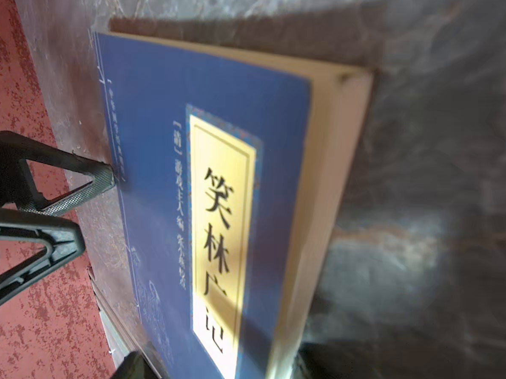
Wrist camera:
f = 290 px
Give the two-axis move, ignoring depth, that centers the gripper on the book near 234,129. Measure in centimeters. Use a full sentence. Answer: You point straight at the book near 234,129 after moving 0.6 centimetres right and 7.2 centimetres up.
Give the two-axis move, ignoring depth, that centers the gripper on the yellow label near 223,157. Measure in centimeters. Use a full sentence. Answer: You point straight at the yellow label near 223,157 after moving 0.4 centimetres right and 6.5 centimetres up.
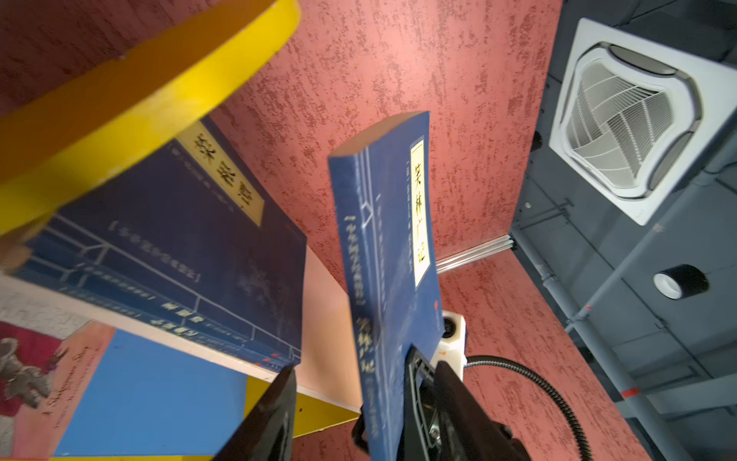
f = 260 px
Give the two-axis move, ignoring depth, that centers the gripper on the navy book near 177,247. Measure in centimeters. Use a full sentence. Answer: You point straight at the navy book near 177,247 after moving 10.1 centimetres left and 1.6 centimetres up.
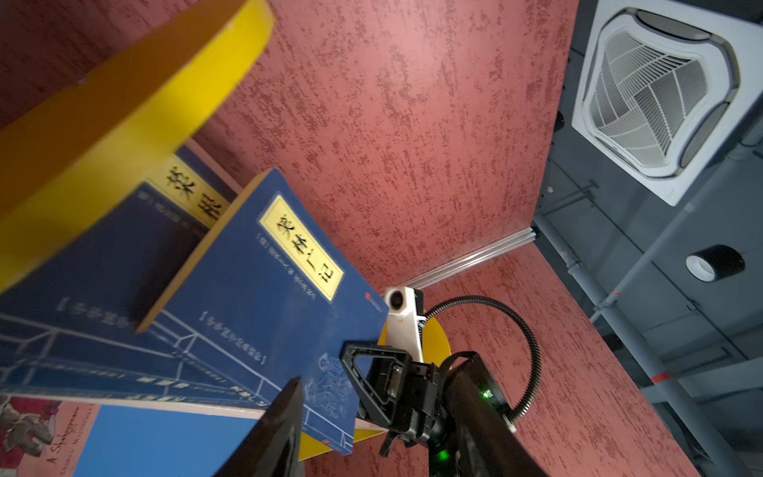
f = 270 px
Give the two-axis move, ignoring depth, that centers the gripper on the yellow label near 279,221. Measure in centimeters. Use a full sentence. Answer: You point straight at the yellow label near 279,221 after moving 7.2 centimetres left and 0.7 centimetres up.
